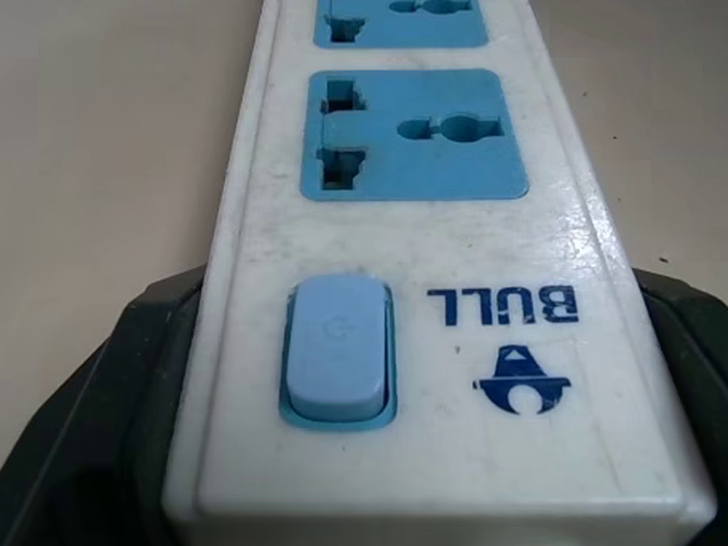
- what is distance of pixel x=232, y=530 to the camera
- 6.4 centimeters
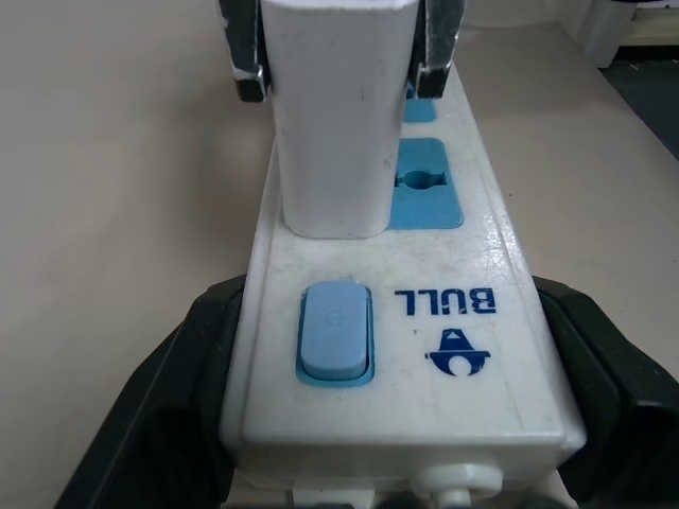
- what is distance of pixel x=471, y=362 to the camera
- 7.0 centimeters
